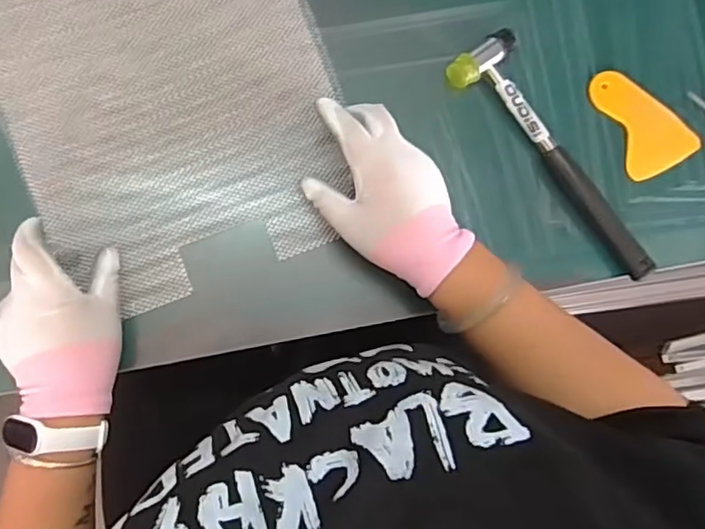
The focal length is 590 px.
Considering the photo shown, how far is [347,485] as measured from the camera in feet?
0.963

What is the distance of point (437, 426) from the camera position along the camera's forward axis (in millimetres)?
313

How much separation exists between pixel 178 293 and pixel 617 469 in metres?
0.328

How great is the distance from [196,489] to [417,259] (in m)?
0.243

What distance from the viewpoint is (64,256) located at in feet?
1.467

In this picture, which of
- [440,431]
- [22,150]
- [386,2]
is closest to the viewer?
[440,431]

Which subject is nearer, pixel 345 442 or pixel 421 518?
pixel 421 518

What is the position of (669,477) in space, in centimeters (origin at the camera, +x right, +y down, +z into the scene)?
(14.2, 9.7, 30.0)

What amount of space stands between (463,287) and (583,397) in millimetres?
111

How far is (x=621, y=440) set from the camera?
1.075 ft

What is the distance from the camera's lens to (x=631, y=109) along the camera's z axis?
1.821ft

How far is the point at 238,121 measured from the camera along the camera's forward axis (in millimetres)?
498

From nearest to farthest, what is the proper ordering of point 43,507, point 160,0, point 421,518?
1. point 421,518
2. point 43,507
3. point 160,0

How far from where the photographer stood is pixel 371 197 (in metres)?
0.457

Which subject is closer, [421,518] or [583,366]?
[421,518]

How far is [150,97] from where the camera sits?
1.566ft

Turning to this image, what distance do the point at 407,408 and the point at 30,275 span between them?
0.274 meters

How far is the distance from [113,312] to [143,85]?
0.194m

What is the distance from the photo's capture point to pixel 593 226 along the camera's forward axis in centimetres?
54.6

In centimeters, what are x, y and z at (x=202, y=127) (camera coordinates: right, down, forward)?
(-13.1, -11.8, 49.2)

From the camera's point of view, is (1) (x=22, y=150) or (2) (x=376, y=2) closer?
(1) (x=22, y=150)

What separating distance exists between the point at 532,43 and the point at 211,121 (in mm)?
604

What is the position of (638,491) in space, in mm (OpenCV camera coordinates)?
(124, 101, 290)
